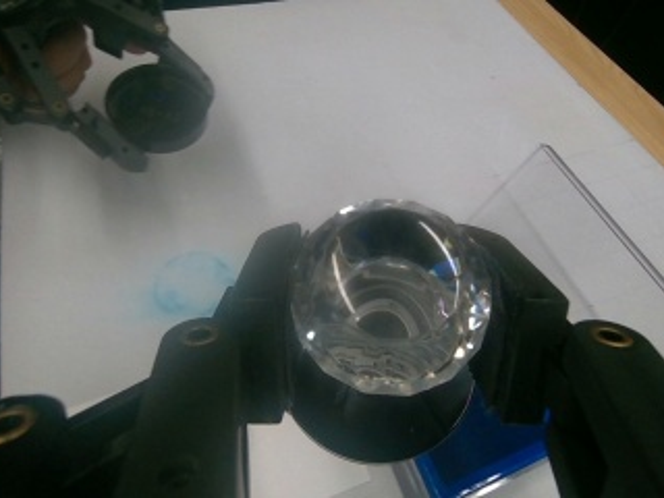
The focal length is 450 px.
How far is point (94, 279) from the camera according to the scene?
10.77 inches

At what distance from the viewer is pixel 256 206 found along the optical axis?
31.4 cm

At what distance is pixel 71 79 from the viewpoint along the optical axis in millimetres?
285

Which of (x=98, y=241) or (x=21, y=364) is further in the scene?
(x=98, y=241)

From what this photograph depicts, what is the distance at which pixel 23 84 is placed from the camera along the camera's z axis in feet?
0.766

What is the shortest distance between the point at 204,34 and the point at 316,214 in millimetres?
228

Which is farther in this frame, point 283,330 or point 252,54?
point 252,54

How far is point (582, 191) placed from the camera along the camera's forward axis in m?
0.225

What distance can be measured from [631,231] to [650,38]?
4.275 feet

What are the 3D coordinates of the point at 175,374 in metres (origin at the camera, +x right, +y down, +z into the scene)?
(-0.022, 0.018, 0.064)

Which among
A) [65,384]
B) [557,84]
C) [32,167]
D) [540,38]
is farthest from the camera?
[540,38]

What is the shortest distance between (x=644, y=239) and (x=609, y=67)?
259mm

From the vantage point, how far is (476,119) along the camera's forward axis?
38.9cm

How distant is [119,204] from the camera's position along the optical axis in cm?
30.5

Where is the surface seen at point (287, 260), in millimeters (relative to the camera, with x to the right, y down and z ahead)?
(-9, 2, 91)

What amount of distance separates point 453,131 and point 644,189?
16.2 centimetres

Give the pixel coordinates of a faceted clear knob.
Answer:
[391,289]

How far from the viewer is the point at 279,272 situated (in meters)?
0.087
